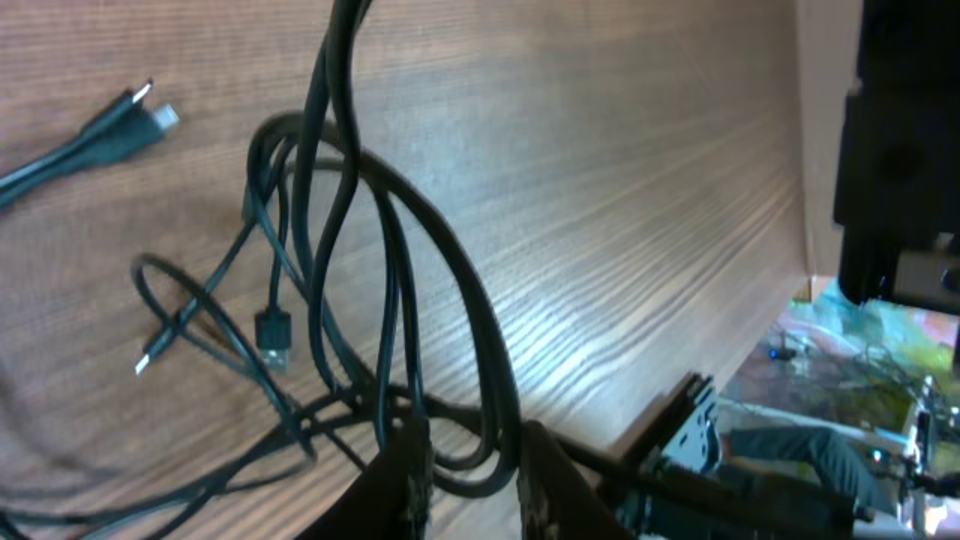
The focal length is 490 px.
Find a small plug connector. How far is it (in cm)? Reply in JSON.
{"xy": [272, 321], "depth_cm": 22.2}
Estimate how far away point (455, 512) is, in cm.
30.6
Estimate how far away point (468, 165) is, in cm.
29.6
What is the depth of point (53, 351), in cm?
17.4
